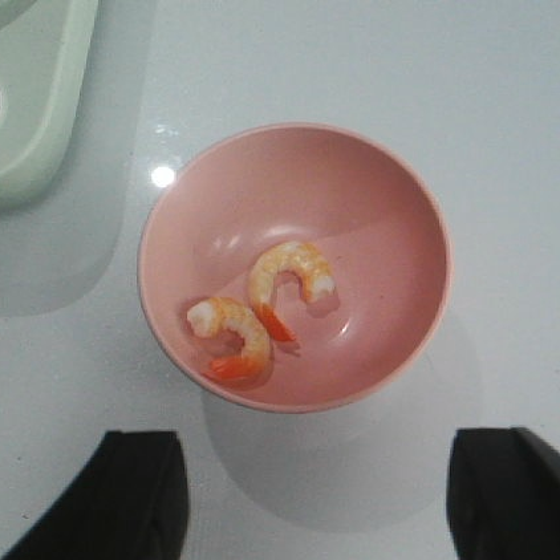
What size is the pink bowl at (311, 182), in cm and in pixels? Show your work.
True size ≈ 13.6 cm
Edge pixels: (188, 375), (401, 162)
Size in pixels = √((401 - 188)² + (375 - 162)²) = 301 px
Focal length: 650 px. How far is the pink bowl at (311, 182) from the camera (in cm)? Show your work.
Depth = focal length · true size / size in pixels = 650 · 13.6 / 301 = 29.4 cm
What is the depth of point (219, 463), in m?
0.315
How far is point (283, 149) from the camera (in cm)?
31.2
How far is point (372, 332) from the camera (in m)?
0.316
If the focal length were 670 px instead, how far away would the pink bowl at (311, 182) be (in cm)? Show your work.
Depth = focal length · true size / size in pixels = 670 · 13.6 / 301 = 30.3 cm
